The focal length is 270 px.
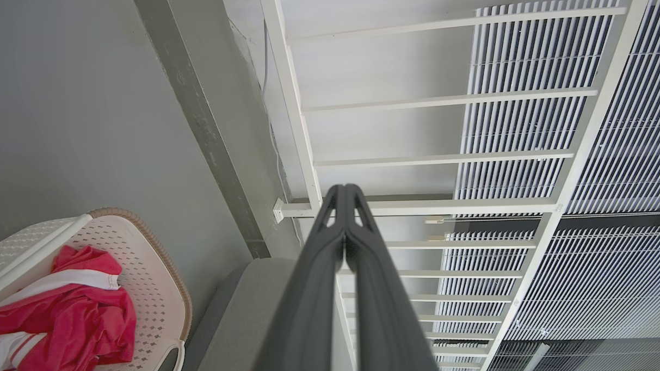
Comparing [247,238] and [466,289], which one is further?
[466,289]

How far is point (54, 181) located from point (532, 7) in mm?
1077

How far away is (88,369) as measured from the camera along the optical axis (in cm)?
38.9

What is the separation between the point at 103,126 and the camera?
1.532ft

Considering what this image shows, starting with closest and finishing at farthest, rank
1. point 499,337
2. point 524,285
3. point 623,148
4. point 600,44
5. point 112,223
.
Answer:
point 112,223 < point 600,44 < point 623,148 < point 524,285 < point 499,337

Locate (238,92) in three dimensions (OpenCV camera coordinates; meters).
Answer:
(-0.273, -0.279, 0.784)

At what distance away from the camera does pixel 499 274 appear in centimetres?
107.9

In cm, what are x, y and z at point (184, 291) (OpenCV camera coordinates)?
(-26.2, 19.1, 47.8)

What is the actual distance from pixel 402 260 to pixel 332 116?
745mm

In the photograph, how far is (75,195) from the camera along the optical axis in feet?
1.381

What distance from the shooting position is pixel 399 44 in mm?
853

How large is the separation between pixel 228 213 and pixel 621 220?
1469mm

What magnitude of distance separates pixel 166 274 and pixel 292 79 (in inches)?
21.36

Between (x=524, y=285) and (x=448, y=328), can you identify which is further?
(x=448, y=328)

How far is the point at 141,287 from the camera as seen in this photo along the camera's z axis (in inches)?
18.45

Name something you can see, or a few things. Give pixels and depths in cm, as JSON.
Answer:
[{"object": "basket", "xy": [156, 284], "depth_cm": 47.1}]

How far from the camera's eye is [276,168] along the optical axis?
41.18 inches

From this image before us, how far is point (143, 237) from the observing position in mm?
415
